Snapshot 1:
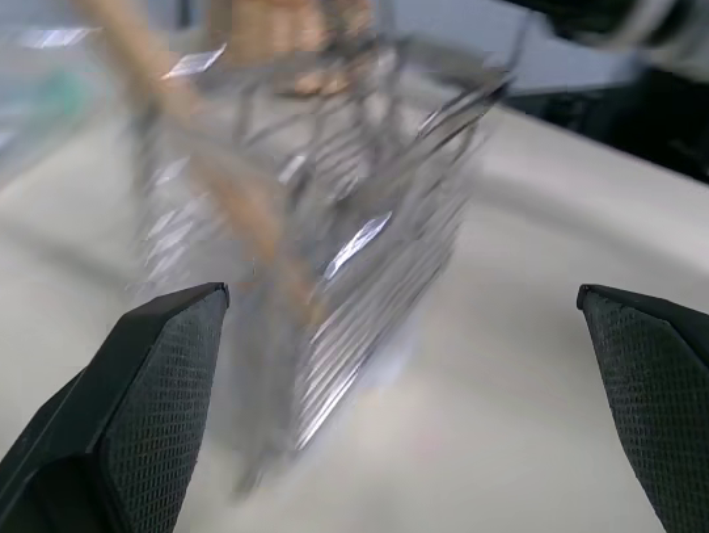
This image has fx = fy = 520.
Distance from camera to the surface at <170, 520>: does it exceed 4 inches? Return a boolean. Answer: false
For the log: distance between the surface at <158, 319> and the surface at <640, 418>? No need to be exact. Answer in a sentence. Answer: Taking depth into account, the surface at <158, 319> and the surface at <640, 418> are 3 inches apart.
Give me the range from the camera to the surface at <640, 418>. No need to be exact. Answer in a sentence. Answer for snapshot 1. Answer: The z-distance from the camera to the surface at <640, 418> is 3 inches.
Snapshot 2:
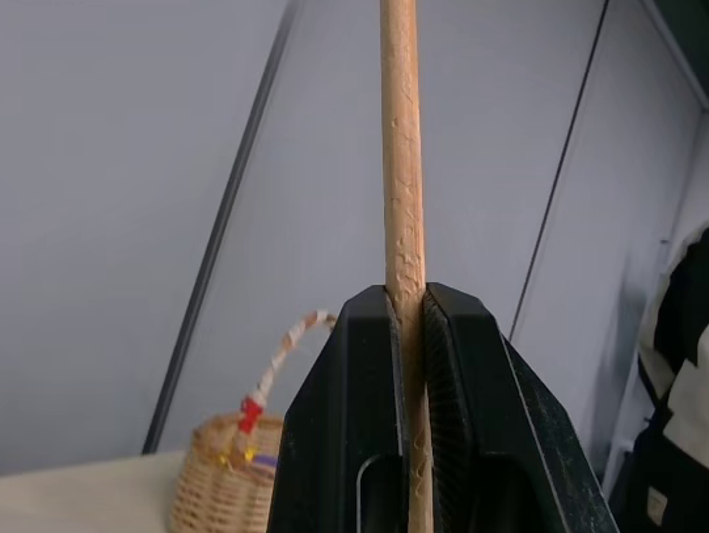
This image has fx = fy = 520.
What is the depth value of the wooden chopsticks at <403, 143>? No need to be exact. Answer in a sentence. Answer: Measured from the camera, the wooden chopsticks at <403, 143> are 4 inches away.
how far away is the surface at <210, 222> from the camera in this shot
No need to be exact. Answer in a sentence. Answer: From where the picture was taken, the surface at <210, 222> is about 36 inches away.
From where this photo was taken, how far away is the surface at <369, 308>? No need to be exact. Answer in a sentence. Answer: The camera is separated from the surface at <369, 308> by 3 inches.
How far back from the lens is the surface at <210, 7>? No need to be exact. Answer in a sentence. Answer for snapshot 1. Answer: In camera coordinates, the surface at <210, 7> has a depth of 22 inches.
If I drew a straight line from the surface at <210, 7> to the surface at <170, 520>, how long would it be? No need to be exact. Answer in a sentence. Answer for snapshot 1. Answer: The straight-line distance between the surface at <210, 7> and the surface at <170, 520> is 23 inches.
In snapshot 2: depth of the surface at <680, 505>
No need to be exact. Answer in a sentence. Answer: The surface at <680, 505> has a depth from the camera of 32 inches.
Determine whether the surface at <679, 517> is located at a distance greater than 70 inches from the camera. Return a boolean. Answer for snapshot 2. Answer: false
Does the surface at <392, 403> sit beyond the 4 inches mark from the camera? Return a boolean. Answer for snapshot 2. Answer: false
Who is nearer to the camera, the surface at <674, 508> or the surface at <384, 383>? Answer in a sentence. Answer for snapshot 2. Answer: The nearer to the camera, of the surface at <674, 508> and the surface at <384, 383>, is the surface at <384, 383>.
